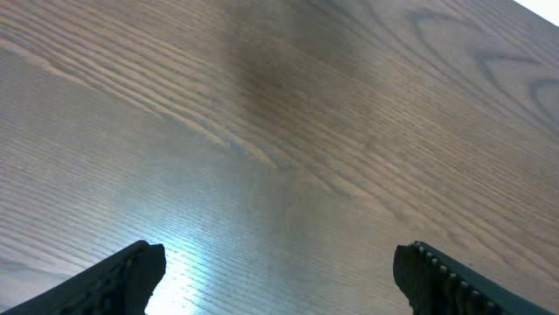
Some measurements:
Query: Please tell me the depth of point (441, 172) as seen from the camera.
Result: ~36.9 centimetres
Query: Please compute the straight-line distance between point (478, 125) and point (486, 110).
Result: ~2.5 centimetres
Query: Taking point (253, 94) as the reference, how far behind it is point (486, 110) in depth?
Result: ~5.3 centimetres
